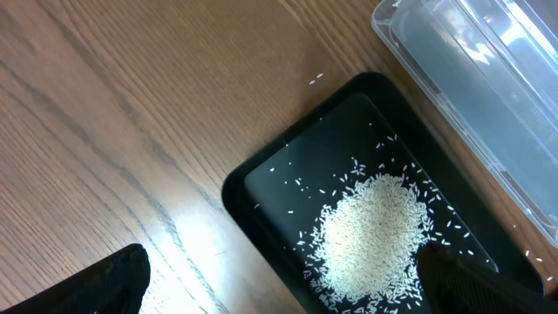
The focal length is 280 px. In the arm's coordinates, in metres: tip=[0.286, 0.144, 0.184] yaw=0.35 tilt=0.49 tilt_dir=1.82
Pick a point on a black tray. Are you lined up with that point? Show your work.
Black tray: pixel (367, 113)
Where the gripper would land: (268, 197)
Error right in the image ≈ 0.100 m
Error up in the image ≈ 0.086 m
Image right, in the arm's axes = (cos(yaw), sin(yaw)) = (cos(0.35), sin(0.35)) = (0.939, 0.343)
Image up, in the arm's axes = (-sin(yaw), cos(yaw)) = (-0.343, 0.939)
Move = error right * image right + error up * image up = 0.100 * (0.939, 0.343) + 0.086 * (-0.343, 0.939) = (0.064, 0.115) m
Target = tip + move = (0.286, 0.144) + (0.064, 0.115) = (0.350, 0.259) m
Distance to move = sqrt(0.064^2 + 0.115^2) = 0.132 m
Lined up (within 0.02 m)? 0.132 >= 0.02, so no
